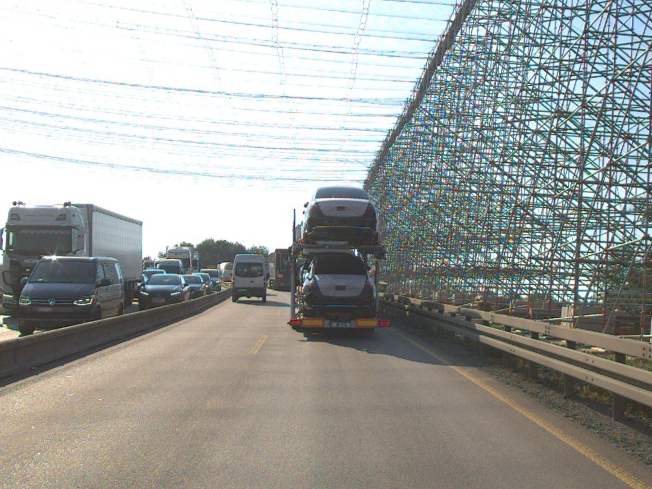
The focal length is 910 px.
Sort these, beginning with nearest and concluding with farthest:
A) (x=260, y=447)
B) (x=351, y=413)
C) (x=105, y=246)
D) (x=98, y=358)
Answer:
(x=260, y=447) → (x=351, y=413) → (x=98, y=358) → (x=105, y=246)

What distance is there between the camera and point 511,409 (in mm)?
10603

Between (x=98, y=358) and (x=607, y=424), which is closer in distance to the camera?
(x=607, y=424)

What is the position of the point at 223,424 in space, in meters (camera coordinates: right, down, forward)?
(-1.06, 1.77, 9.34)

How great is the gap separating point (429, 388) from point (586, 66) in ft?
49.1

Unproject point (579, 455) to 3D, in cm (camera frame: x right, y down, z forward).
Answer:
(221, 175, 778)

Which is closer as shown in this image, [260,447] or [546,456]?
[546,456]

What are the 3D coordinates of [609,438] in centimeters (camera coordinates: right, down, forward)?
(275, 180, 867)

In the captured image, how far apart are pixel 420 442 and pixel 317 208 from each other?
562 inches

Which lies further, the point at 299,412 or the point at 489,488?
the point at 299,412

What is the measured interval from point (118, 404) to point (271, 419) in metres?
2.22

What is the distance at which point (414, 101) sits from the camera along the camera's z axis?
3049 inches

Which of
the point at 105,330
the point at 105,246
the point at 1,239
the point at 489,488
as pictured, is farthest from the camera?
the point at 105,246

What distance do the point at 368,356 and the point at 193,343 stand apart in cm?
457

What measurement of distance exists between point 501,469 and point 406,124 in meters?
73.4

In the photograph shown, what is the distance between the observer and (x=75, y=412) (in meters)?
10.1

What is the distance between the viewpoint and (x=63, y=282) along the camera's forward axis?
77.2 feet

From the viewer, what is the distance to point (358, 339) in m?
22.7

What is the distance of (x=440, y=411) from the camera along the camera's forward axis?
10386 millimetres

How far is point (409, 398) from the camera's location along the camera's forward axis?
11.5 m

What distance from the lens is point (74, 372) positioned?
1442 centimetres

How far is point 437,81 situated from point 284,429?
5198 centimetres

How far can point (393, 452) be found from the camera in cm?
803
